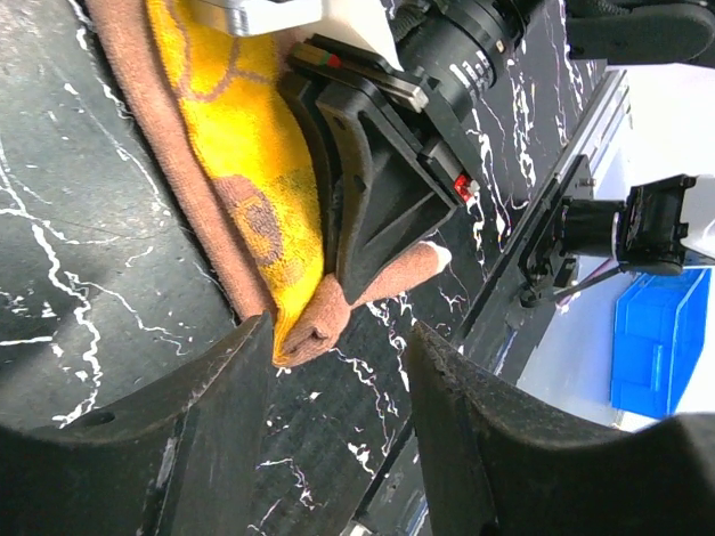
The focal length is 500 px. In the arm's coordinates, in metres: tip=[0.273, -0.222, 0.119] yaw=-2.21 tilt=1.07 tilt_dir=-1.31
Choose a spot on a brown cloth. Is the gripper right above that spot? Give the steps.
Brown cloth: pixel (243, 287)
Spot straight below the gripper: (164, 292)
Error right in the picture ~ 0.035 m
Error up in the picture ~ -0.002 m
Picture right, in the arm's axes = (cos(yaw), sin(yaw)) = (cos(-2.21), sin(-2.21)) = (-0.597, -0.803)
Picture up, in the arm's axes = (-sin(yaw), cos(yaw)) = (0.803, -0.597)
Move = error right * picture right + error up * picture up = 0.035 * (-0.597, -0.803) + (-0.002) * (0.803, -0.597) = (-0.023, -0.027) m
Goal = tip + move = (0.273, -0.222) + (-0.023, -0.027) = (0.250, -0.249) m
Distance to move = sqrt((-0.023)**2 + (-0.027)**2) = 0.035 m
Lined up (within 0.02 m)? 0.035 >= 0.02, so no
